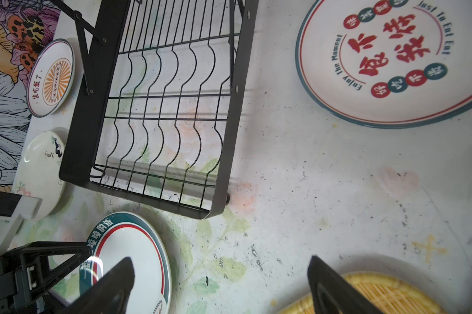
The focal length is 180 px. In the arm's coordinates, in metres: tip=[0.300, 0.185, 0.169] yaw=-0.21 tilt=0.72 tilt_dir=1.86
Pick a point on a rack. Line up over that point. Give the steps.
Rack: pixel (150, 145)
Spot straight below the gripper: (263, 223)
Error right in the picture ≈ -0.196 m
Error up in the picture ≈ 0.120 m
Picture right, in the arm's axes = (cos(yaw), sin(yaw)) = (cos(-0.21), sin(-0.21)) = (0.978, -0.208)
Picture up, in the arm's axes = (-sin(yaw), cos(yaw)) = (0.208, 0.978)
Move = error right * picture right + error up * picture up = -0.196 * (0.978, -0.208) + 0.120 * (0.208, 0.978) = (-0.167, 0.158) m
Target = tip + move = (0.300, 0.185) + (-0.167, 0.158) = (0.133, 0.343) m
Length of the move = sqrt((-0.167)^2 + 0.158^2) = 0.230 m
Already lined up (within 0.02 m)? 0.230 >= 0.02, so no
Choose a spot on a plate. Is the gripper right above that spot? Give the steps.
Plate: pixel (386, 62)
Spot straight below the gripper: (263, 223)
Error right in the picture ≈ 0.150 m
Error up in the picture ≈ 0.179 m
Picture right, in the arm's axes = (cos(yaw), sin(yaw)) = (cos(-0.21), sin(-0.21)) = (0.978, -0.208)
Picture up, in the arm's axes = (-sin(yaw), cos(yaw)) = (0.208, 0.978)
Move = error right * picture right + error up * picture up = 0.150 * (0.978, -0.208) + 0.179 * (0.208, 0.978) = (0.184, 0.144) m
Target = tip + move = (0.300, 0.185) + (0.184, 0.144) = (0.484, 0.329) m
Length of the move = sqrt(0.184^2 + 0.144^2) = 0.234 m
Lined up (within 0.02 m)? 0.234 >= 0.02, so no
